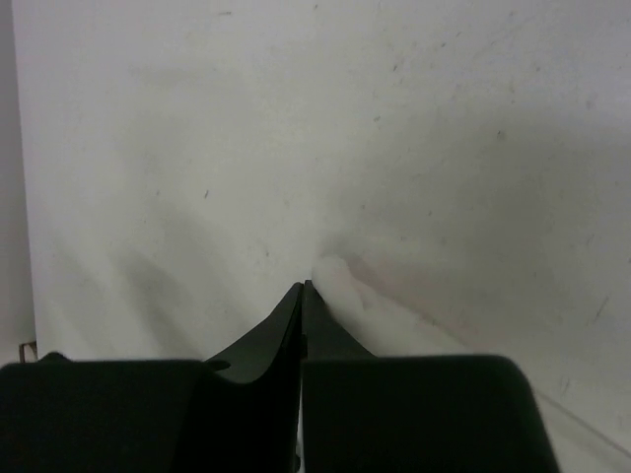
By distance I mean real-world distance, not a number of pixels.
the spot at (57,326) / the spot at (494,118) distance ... 52.3 cm
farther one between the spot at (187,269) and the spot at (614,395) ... the spot at (187,269)
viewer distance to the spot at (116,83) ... 26.2 cm
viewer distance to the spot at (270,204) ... 17.1 cm
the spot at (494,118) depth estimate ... 10.5 cm
